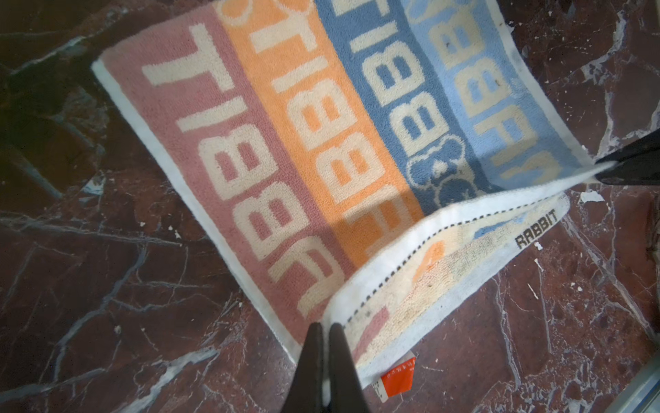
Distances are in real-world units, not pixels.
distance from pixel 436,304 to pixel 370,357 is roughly 6 centimetres
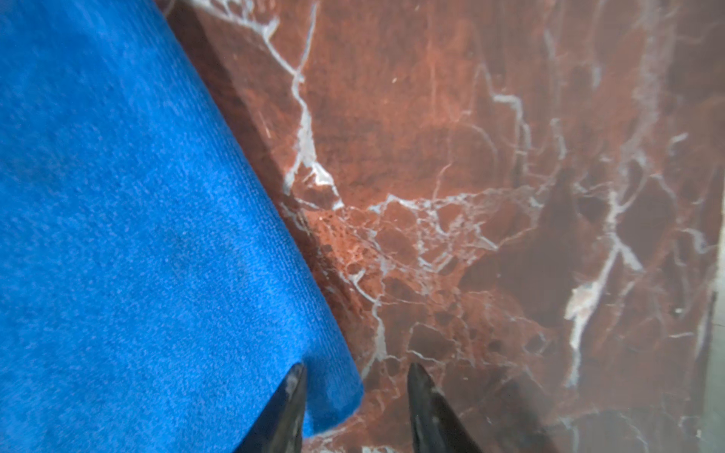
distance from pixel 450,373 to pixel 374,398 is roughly 4 centimetres
